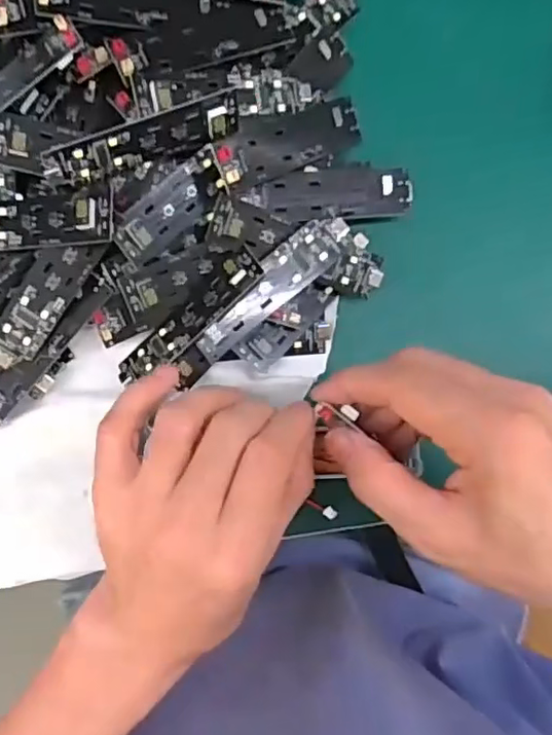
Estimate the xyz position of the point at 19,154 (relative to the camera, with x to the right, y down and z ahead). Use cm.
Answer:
(-11.7, -9.4, 29.2)

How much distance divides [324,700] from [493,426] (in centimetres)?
19.8

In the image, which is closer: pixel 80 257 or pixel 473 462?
pixel 473 462

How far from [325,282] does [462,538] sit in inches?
5.91

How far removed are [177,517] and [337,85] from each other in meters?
0.241

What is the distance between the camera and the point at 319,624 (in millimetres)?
391

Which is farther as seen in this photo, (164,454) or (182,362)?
(182,362)

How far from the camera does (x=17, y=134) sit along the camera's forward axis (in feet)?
0.951

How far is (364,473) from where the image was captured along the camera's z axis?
268 mm

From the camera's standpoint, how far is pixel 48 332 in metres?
0.309

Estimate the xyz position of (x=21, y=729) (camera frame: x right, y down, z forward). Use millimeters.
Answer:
(-119, 170, 269)

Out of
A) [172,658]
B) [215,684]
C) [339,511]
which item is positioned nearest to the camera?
[172,658]

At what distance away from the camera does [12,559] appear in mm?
325

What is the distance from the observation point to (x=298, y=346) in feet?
1.135

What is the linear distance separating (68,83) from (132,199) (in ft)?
0.207

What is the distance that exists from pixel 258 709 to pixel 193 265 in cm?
25.2

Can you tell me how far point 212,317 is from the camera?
31.9 cm

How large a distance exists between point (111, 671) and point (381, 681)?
158 millimetres

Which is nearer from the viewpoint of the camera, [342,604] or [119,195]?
[119,195]

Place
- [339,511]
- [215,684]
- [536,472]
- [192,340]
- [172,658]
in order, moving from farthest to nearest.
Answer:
[215,684] > [192,340] > [339,511] > [172,658] > [536,472]

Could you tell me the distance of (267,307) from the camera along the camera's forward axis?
0.325 metres

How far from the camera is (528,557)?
0.239 m

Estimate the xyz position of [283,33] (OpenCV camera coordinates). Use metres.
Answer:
(0.002, -0.162, 0.341)
